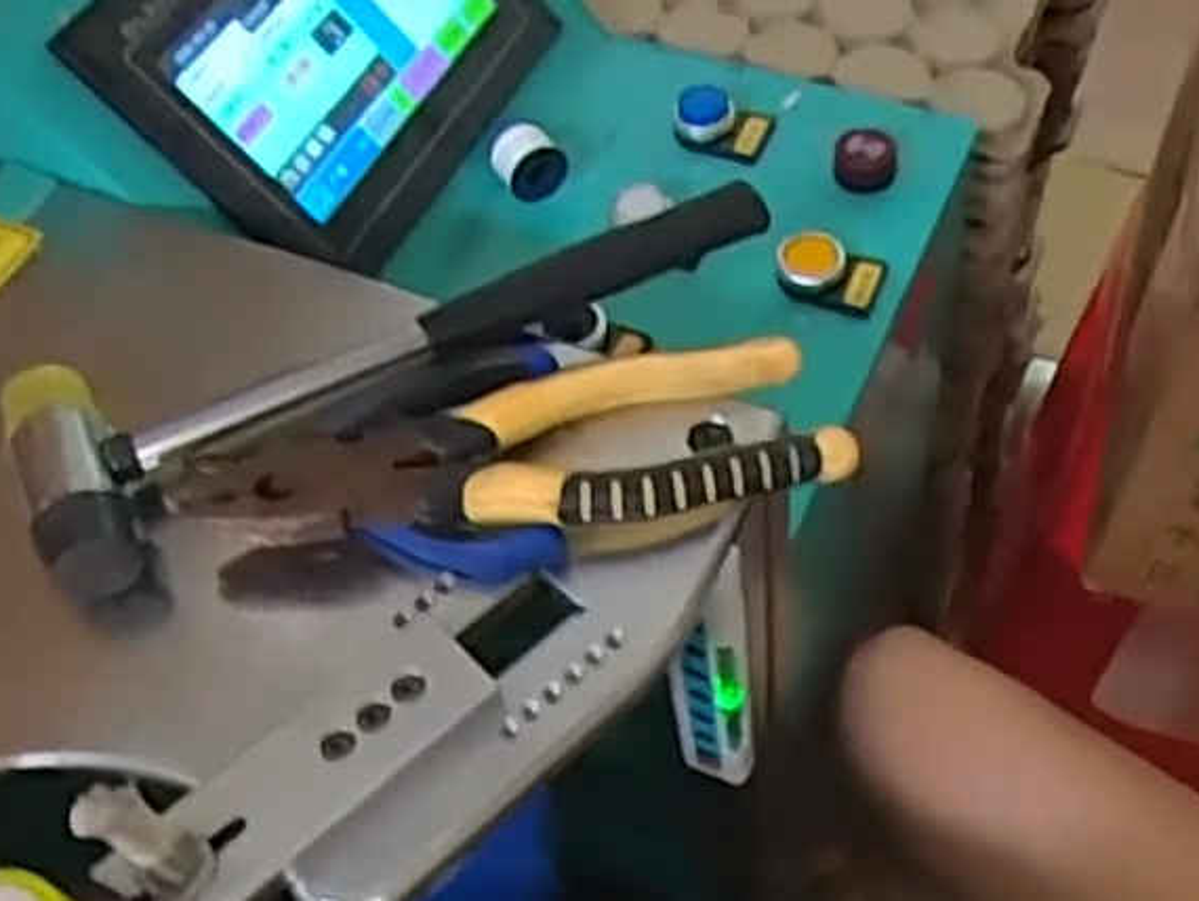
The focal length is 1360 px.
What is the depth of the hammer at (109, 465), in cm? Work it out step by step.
Opposite edges: (20, 480), (765, 229)
Actual size parallel to the image plane ≈ 26.1 cm
Apparent size = √((765 − 20)² + (480 − 229)²) = 786 px
Depth = focal length × actual size ÷ apparent size = 1360 × 26.1 ÷ 786 = 45.2 cm
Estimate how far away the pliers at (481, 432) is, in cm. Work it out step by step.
Opposite edges: (168, 511), (802, 361)
Actual size parallel to the image plane ≈ 20.1 cm
Apparent size = √((802 − 168)² + (511 − 361)²) = 652 px
Depth = focal length × actual size ÷ apparent size = 1360 × 20.1 ÷ 652 = 41.9 cm
